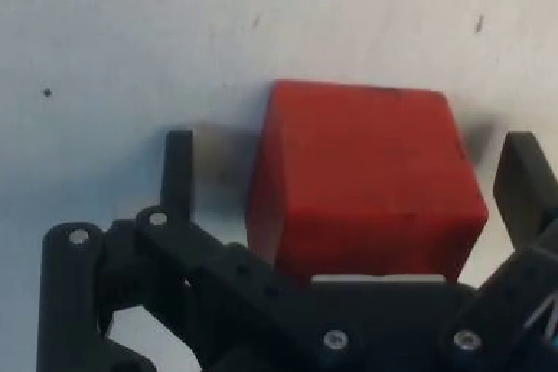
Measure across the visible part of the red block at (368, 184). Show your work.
Actual size ≈ 6.3 cm
Edges: (253, 177), (479, 191)
Size in the image = √((479 − 253)² + (191 − 177)²) = 226 px
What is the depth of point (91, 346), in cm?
15.5
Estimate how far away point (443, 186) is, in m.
0.21
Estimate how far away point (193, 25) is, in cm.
22.3
